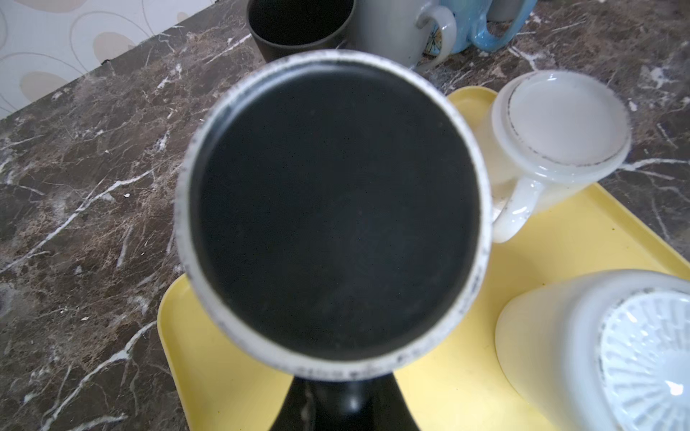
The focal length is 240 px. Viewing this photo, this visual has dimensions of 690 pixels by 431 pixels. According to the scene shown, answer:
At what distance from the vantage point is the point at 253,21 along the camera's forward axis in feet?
0.638

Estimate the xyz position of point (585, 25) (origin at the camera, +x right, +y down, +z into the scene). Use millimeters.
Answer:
(282, -206, 279)

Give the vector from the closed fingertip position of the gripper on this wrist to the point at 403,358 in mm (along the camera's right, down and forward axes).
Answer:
(14, -22, -42)

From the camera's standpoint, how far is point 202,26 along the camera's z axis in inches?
13.77

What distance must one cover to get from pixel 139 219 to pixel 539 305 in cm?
36.2

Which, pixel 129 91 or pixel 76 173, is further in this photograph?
pixel 129 91

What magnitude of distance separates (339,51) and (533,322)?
6.80 inches

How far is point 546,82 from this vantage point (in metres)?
0.162

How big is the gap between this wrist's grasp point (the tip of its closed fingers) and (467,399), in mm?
151

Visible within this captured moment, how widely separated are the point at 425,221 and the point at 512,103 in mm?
151

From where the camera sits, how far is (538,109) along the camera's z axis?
157 millimetres

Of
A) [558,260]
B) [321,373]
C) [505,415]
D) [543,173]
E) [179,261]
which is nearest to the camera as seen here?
[321,373]

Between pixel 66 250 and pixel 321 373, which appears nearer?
pixel 321 373

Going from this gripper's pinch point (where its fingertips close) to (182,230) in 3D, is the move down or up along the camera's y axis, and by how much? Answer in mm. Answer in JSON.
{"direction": "up", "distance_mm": 48}

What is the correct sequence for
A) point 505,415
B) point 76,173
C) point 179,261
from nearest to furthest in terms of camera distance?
point 505,415, point 179,261, point 76,173

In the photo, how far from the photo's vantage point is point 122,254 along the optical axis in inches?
9.87

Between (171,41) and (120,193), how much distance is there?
22.3 cm

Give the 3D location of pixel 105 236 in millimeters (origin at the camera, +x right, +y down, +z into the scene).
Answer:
(-254, 21, 259)

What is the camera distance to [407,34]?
0.688 feet

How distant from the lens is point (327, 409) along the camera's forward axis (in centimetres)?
6.1

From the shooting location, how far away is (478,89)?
249 millimetres

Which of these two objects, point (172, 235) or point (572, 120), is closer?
point (572, 120)

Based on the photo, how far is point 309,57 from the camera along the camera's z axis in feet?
0.221

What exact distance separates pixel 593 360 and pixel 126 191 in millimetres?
405

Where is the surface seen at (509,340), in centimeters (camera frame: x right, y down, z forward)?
(11.7, 8.1, 16.8)

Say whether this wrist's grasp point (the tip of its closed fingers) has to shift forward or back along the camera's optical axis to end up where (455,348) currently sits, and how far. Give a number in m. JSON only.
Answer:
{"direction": "forward", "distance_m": 0.098}

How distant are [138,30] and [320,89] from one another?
0.493 m
